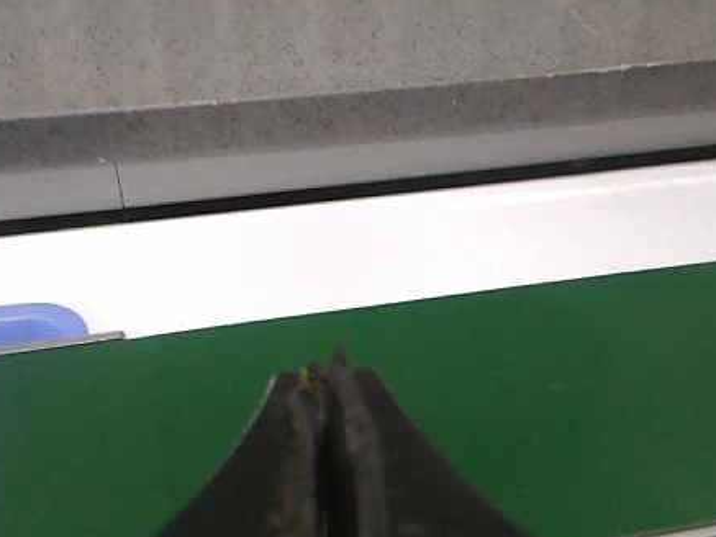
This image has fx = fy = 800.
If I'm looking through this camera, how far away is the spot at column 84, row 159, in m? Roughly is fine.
0.55
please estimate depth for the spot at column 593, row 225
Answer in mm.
600
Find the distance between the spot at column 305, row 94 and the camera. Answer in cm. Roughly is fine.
55
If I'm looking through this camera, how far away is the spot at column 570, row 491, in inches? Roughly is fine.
14
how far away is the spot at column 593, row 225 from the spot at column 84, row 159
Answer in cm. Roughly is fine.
37
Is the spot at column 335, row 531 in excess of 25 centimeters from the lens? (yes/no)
No.
